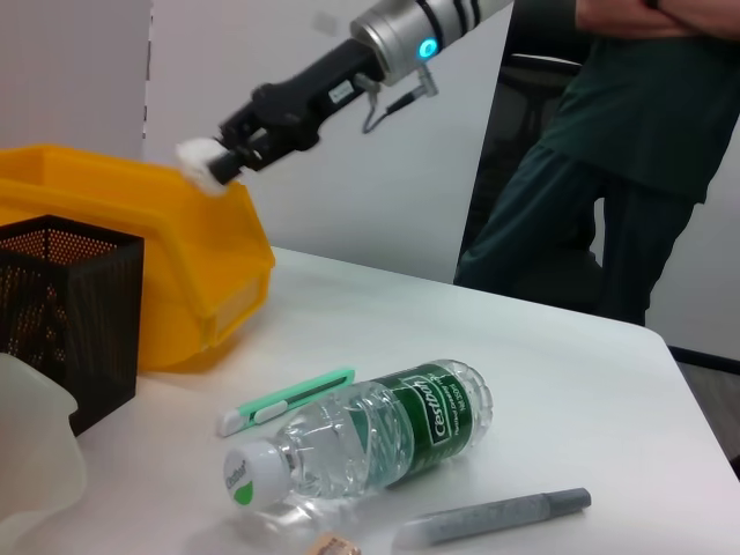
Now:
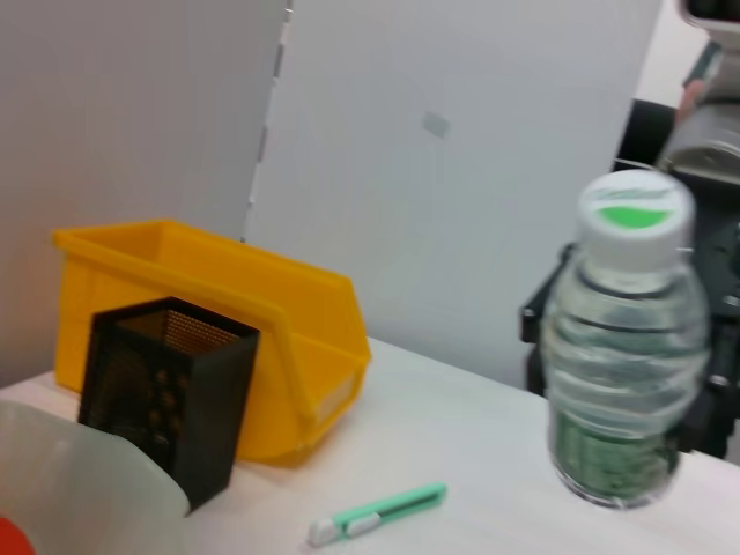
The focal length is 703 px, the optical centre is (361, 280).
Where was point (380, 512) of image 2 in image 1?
[288, 399]
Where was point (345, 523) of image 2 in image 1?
[252, 412]
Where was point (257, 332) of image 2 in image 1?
[141, 240]
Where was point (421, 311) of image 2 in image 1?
[332, 217]
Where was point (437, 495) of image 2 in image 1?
[346, 379]
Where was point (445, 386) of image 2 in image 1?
[358, 285]
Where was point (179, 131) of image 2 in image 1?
[49, 49]
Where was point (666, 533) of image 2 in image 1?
[563, 390]
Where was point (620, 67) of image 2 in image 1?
out of view
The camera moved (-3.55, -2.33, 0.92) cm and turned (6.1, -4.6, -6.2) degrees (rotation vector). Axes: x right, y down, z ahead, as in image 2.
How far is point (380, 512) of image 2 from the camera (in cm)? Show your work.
Same point in image 1: (288, 399)
Lens distortion: small
With the camera's turn undone = (288, 399) rotated by (-6.1, 4.6, 6.2) degrees = (327, 471)
Parallax in x = 327 - 380 = -53 px
Pixels from centre = 327 - 361 = -34 px
Depth = (focal length · move right - pixels from centre · move ahead) / parallax = (703 · (-3.55) - (-34) · 0.92) / (-53) = (-2495.65 - (-31.28)) / (-53) = -2464.37 / (-53) = 46.5 cm
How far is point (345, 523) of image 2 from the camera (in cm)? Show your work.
Same point in image 1: (252, 412)
Lens distortion: small
With the camera's turn undone = (252, 412) rotated by (-6.1, 4.6, 6.2) degrees = (289, 480)
Parallax in x = 289 - 345 = -56 px
Pixels from centre = 289 - 361 = -72 px
Depth = (focal length · move right - pixels from centre · move ahead) / parallax = (703 · (-3.55) - (-72) · 0.92) / (-56) = (-2495.65 - (-66.24)) / (-56) = -2429.41 / (-56) = 43.4 cm
